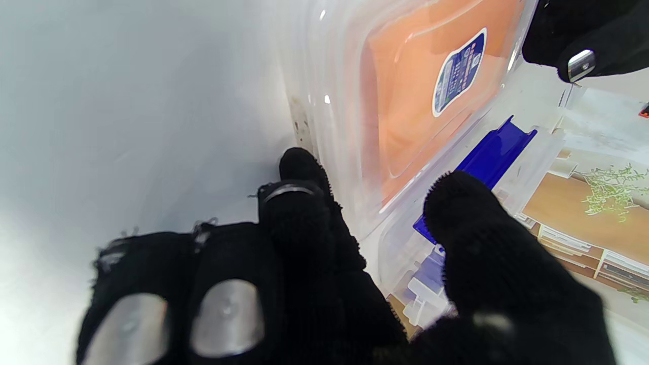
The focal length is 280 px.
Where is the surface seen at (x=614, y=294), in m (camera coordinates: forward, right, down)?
(0.572, 0.632, 0.227)

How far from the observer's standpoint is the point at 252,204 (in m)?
0.118

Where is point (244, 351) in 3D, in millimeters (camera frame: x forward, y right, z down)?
(62, -16, 37)

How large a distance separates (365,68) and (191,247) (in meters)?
0.110

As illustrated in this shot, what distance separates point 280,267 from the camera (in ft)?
0.257

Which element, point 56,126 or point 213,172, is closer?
point 56,126

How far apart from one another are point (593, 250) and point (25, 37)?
3.191 ft

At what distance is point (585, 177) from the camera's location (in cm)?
74.6

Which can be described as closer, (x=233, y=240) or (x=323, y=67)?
(x=233, y=240)

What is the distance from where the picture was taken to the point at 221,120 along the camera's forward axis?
9.3cm

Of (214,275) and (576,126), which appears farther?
(576,126)

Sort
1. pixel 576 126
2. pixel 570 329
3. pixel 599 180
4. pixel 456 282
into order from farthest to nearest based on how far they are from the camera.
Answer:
pixel 576 126 → pixel 599 180 → pixel 456 282 → pixel 570 329

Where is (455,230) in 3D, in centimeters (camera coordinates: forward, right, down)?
(8.9, 4.5, 1.4)

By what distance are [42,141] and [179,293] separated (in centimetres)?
4.9

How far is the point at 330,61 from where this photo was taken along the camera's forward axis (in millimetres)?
118

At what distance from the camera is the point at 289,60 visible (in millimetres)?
101

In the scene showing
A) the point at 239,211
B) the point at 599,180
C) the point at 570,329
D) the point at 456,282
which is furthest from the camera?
the point at 599,180

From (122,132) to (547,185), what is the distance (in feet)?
3.263

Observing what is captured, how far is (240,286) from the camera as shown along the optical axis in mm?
69

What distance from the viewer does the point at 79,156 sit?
2.77 inches

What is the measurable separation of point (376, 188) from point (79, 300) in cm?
16.6

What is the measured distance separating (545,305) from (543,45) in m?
0.224

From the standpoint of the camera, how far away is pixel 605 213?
700mm
